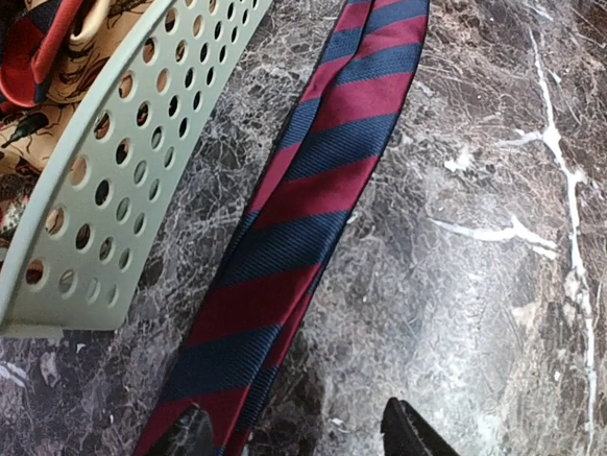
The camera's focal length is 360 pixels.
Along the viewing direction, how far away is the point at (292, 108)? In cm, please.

Approximately 17.1 centimeters.

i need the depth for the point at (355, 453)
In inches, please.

Approximately 4.8 inches.

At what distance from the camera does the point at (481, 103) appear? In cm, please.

Approximately 17.4 centimeters.

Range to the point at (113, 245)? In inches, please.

Approximately 4.4 inches.

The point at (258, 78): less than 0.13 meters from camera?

No.

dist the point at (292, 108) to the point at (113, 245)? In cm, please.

Approximately 10.7 centimeters.

